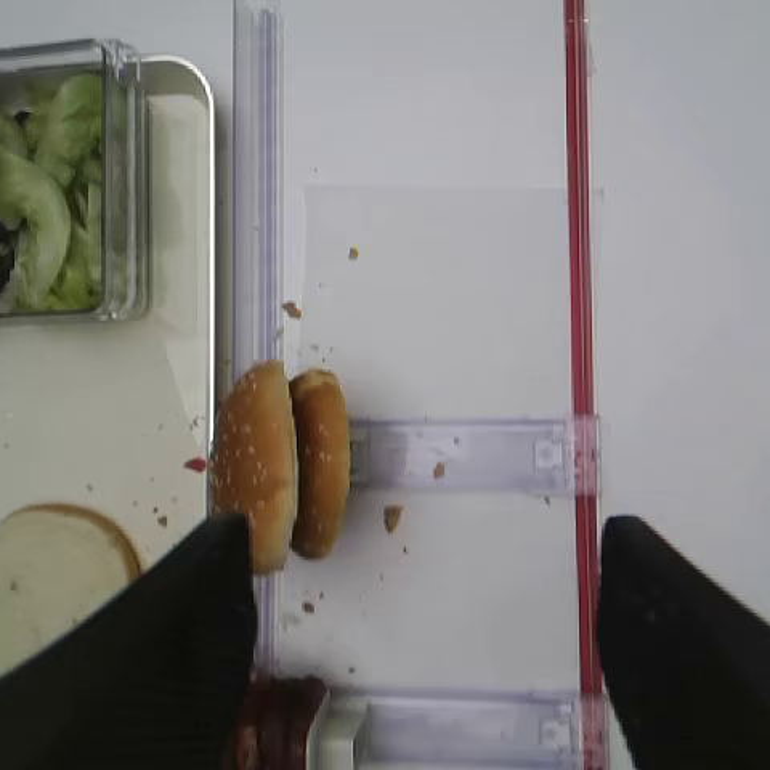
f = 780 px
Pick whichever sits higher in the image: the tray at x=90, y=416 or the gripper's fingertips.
In the image, the tray at x=90, y=416 appears higher than the gripper's fingertips.
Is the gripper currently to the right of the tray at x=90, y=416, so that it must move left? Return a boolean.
true
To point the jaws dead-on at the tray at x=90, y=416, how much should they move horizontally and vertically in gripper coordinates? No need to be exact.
Move the gripper 18 centimetres to the left and 11 centimetres down.
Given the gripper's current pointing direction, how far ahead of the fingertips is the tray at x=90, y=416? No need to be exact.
Close to 28 centimetres.
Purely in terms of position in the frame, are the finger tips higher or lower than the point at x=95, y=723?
The finger tips are higher in the frame.
